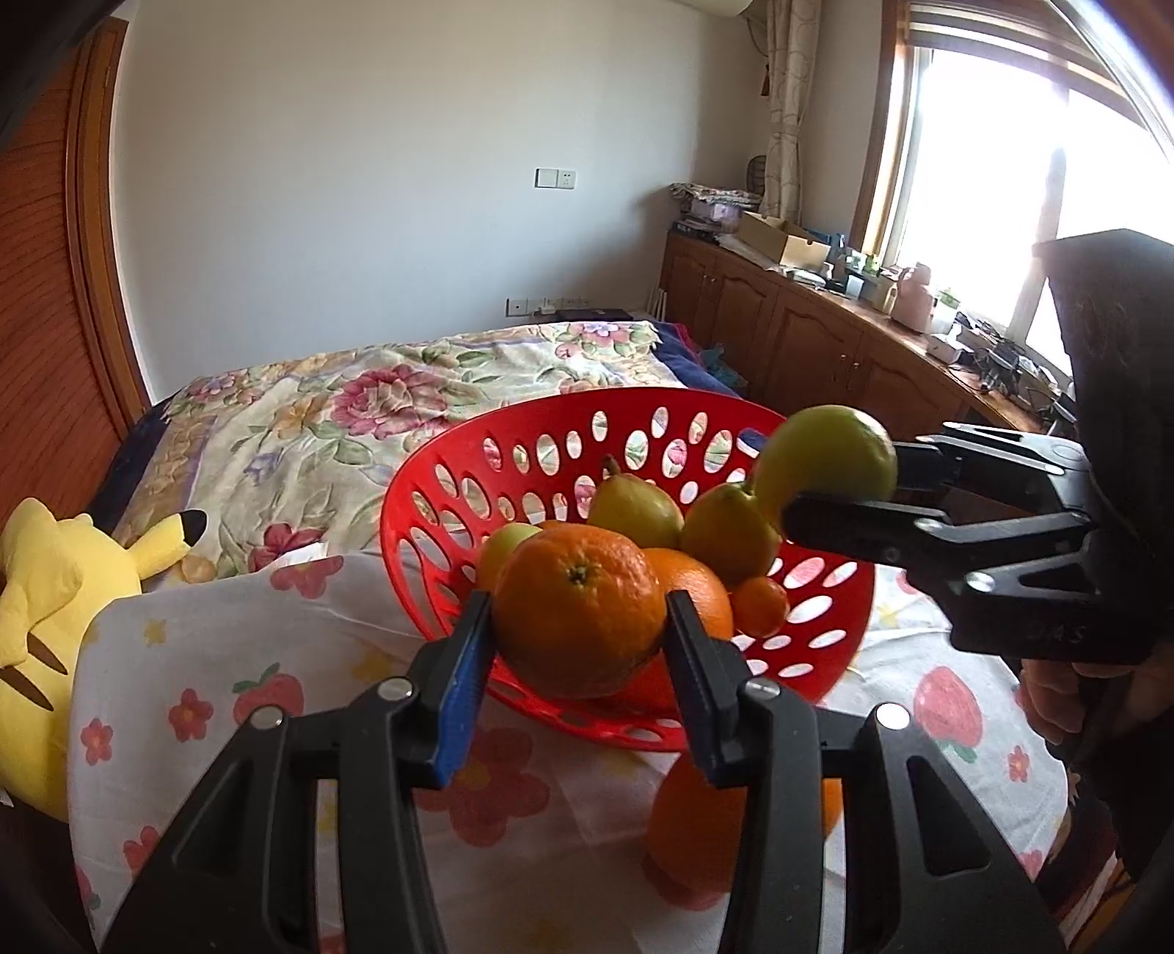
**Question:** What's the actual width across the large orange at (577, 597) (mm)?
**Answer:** around 42 mm

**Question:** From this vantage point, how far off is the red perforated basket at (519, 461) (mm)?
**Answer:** around 294 mm

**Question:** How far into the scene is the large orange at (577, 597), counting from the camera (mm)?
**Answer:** around 98 mm

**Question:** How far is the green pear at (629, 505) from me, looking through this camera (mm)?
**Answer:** around 261 mm

